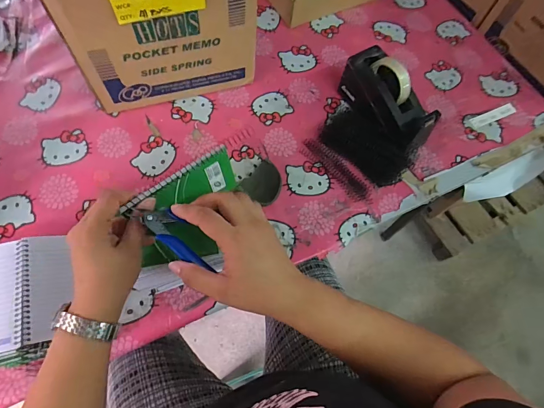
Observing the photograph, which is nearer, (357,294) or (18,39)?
(18,39)

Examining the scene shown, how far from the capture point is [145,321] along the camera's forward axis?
1.663 ft

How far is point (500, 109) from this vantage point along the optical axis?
701 mm

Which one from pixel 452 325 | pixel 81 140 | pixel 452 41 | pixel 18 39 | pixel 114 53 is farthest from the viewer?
pixel 452 325

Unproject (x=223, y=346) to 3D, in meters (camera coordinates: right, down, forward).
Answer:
(-0.168, 0.492, 1.146)

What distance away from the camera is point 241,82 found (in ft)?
2.263

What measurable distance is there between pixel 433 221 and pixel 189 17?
1128 mm

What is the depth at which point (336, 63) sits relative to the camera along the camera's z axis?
733 millimetres

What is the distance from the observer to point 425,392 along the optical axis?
1.015 feet

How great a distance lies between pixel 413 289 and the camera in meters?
1.256

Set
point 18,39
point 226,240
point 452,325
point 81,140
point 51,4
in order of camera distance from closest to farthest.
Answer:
point 226,240 < point 51,4 < point 81,140 < point 18,39 < point 452,325

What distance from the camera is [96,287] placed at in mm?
319

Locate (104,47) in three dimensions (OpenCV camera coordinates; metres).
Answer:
(-0.265, -0.248, 0.525)

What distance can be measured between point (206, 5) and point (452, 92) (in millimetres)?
537

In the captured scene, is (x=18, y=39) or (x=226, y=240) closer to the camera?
(x=226, y=240)

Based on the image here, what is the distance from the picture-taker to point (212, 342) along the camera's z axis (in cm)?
114.7

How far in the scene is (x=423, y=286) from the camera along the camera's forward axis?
124.8 centimetres

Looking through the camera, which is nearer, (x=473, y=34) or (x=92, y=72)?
(x=92, y=72)

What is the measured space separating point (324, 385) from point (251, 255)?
0.428 ft

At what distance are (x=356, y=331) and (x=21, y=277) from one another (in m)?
0.400

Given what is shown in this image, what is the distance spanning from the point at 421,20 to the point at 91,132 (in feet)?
2.575

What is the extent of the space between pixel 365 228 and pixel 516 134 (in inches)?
15.34

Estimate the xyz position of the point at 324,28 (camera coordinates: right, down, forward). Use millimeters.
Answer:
(123, -410, 778)
